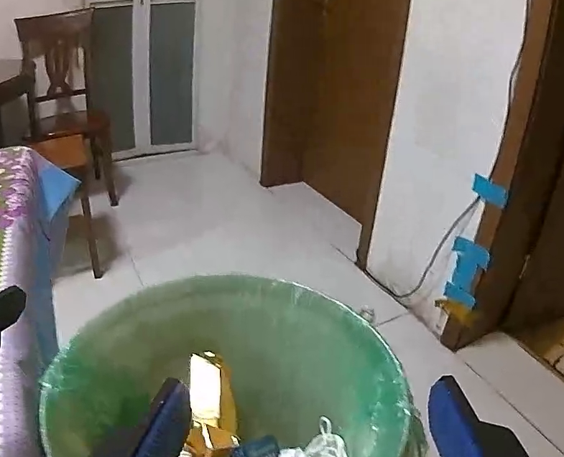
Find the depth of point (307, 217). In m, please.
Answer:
2.05
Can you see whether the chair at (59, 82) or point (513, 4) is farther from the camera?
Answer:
chair at (59, 82)
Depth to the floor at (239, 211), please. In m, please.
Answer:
2.06
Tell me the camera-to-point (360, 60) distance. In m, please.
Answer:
1.78
